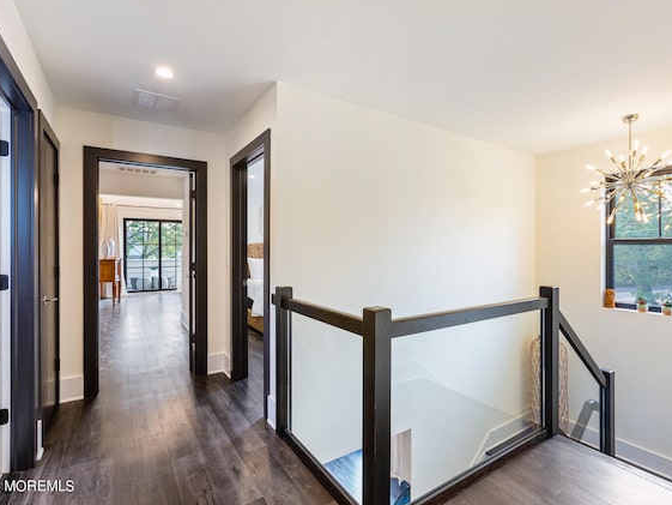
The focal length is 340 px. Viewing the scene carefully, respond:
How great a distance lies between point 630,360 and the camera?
3.63 meters

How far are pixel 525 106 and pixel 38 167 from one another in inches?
142

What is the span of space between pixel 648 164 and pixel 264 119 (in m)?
3.96

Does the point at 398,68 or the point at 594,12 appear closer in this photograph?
the point at 594,12

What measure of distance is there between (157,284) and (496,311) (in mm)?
10251

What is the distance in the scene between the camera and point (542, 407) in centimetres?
242

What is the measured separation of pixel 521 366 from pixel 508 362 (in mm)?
302

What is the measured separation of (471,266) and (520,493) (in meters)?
2.36

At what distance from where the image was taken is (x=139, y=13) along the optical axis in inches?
70.7

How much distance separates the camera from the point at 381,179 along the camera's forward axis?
304 centimetres

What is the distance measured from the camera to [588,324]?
13.1 feet

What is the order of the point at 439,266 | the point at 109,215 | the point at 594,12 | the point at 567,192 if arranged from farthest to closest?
the point at 109,215, the point at 567,192, the point at 439,266, the point at 594,12

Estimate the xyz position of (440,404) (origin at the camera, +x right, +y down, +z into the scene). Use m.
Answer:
(1.03, 1.49, 3.36)

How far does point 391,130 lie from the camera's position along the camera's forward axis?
3105mm

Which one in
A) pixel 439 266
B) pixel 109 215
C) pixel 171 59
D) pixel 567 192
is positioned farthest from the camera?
pixel 109 215

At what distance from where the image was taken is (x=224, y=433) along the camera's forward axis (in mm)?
2421

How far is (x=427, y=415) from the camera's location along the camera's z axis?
318 centimetres

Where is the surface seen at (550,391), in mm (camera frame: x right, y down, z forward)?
(1510, 977, 2398)

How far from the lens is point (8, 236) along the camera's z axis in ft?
6.38

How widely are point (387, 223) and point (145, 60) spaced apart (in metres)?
2.13

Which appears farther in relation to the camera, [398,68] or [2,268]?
[398,68]

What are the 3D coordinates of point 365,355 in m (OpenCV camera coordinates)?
(0.14, 0.47, 1.56)

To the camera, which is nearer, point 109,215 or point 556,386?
point 556,386
